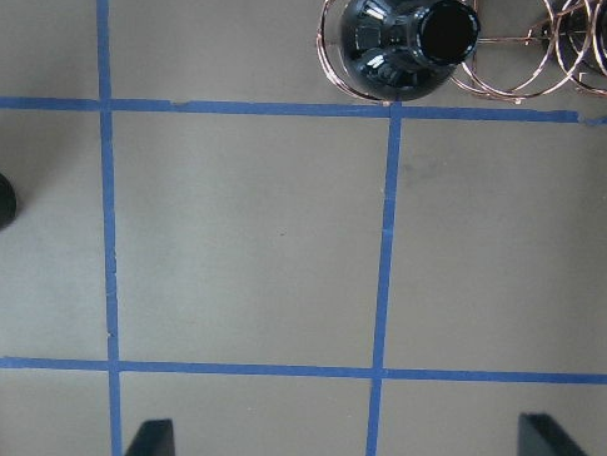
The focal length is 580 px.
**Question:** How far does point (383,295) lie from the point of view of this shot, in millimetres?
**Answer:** approximately 523 mm

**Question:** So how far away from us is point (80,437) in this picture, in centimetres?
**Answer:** approximately 56.0 cm

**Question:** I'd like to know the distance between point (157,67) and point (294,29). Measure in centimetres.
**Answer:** approximately 11.8 cm

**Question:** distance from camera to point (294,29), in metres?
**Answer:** approximately 0.469 m

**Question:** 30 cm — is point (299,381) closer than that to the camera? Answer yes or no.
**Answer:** no

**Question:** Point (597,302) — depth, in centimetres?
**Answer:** approximately 52.4 cm

